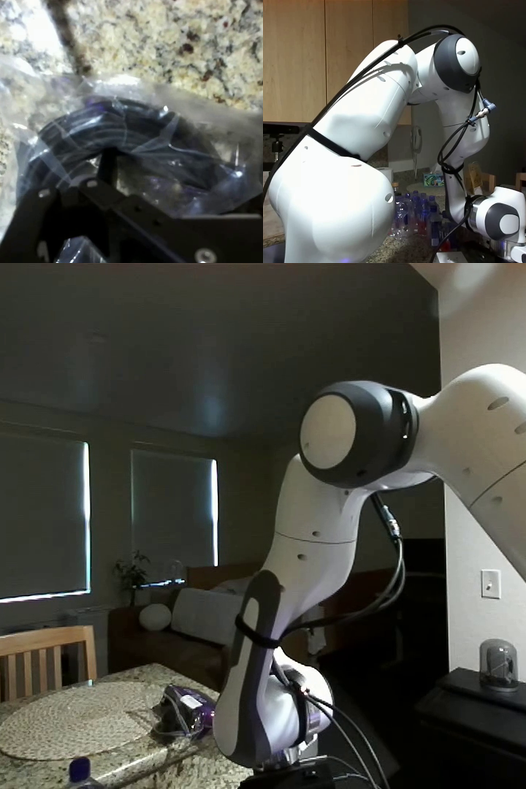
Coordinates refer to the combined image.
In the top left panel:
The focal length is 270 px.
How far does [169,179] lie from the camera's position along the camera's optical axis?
6.32 inches

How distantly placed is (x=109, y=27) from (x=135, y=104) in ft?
0.16

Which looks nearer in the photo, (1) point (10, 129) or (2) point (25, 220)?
(2) point (25, 220)

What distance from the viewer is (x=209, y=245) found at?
0.238 ft

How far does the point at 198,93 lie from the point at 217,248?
0.324 feet

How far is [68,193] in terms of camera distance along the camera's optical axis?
11.7cm

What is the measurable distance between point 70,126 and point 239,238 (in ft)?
0.34

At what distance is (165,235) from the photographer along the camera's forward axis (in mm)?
79

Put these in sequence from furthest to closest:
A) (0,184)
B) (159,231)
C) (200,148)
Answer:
(0,184), (200,148), (159,231)

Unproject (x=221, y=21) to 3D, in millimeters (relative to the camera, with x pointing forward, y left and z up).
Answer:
(144, -49, 60)

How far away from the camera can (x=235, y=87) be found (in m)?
0.15

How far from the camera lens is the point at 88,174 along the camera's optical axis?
0.16 metres

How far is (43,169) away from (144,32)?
9.7 centimetres

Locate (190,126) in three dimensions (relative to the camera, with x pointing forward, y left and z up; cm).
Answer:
(15.0, -3.4, 0.3)

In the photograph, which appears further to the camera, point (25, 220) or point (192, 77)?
point (192, 77)

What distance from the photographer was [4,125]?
18.1 cm

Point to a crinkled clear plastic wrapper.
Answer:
(132, 131)

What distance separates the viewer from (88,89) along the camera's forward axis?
0.16m
